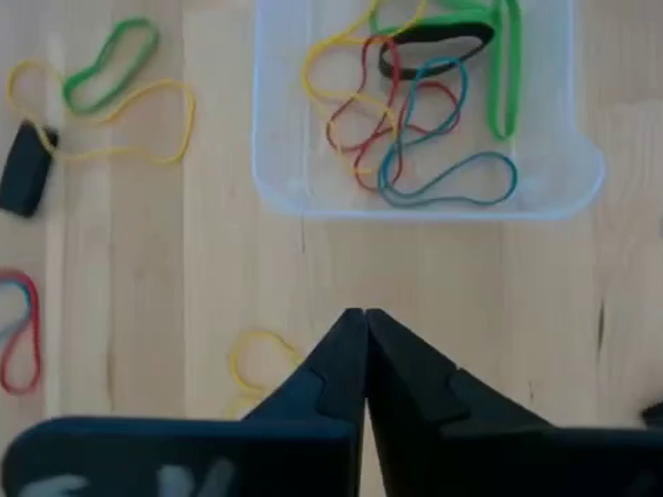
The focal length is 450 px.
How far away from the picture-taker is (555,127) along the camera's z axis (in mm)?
255

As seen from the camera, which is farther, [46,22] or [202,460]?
[46,22]

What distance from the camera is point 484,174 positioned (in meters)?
0.256

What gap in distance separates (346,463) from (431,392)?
0.034 metres

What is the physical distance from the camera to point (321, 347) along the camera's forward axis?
0.272 feet

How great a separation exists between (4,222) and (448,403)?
1.045ft

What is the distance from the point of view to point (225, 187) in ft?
0.882

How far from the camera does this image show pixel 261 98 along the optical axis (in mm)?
269

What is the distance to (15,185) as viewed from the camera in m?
0.267

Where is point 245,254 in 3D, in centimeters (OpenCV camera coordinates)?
(-5.2, 0.4, 26.6)

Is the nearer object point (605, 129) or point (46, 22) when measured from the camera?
point (605, 129)

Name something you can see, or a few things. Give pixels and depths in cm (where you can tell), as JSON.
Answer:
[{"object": "bin", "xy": [278, 187], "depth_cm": 26.6}, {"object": "yellow band", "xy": [257, 362]}]

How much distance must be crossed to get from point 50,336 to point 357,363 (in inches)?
10.73

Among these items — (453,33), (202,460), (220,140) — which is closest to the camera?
(202,460)

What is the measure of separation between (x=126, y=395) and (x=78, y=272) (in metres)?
0.083

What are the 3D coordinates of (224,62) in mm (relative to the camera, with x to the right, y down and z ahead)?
(-66, -114, 272)

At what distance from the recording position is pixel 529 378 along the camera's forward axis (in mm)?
251

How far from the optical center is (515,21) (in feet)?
0.824
